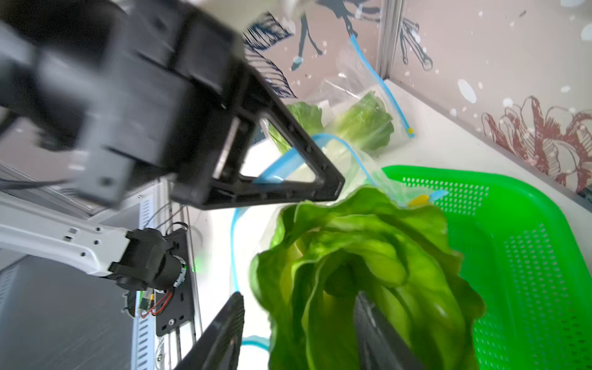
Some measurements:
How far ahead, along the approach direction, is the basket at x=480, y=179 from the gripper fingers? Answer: About 24.3 cm.
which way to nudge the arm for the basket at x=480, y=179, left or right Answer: Right.
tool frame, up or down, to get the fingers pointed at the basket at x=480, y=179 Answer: Down.
